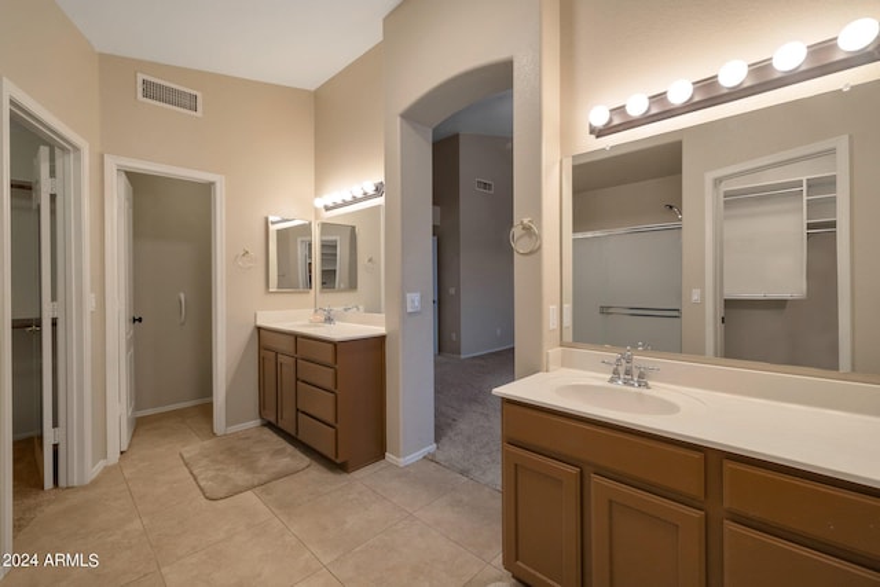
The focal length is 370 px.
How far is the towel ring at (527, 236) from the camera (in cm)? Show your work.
Endpoints: (525, 218), (525, 255)
Real size ≈ 17.8 cm
Size in pixels = 255 - 218 = 37 px
Depth = focal length · real size / size in pixels = 370 · 17.8 / 37 = 178.0 cm
